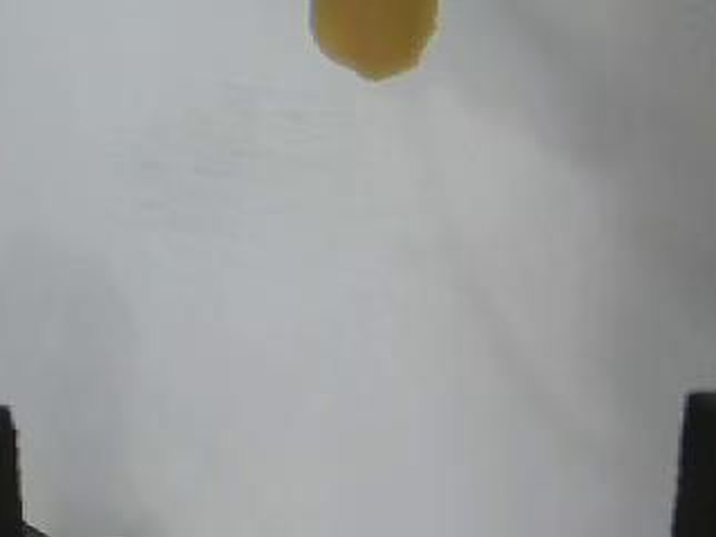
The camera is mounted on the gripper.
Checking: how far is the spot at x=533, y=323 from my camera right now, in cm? ~33.8 centimetres
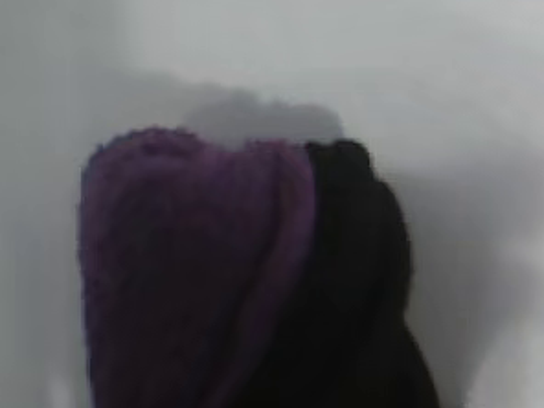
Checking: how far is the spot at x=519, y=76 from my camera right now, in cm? ~13.2 centimetres
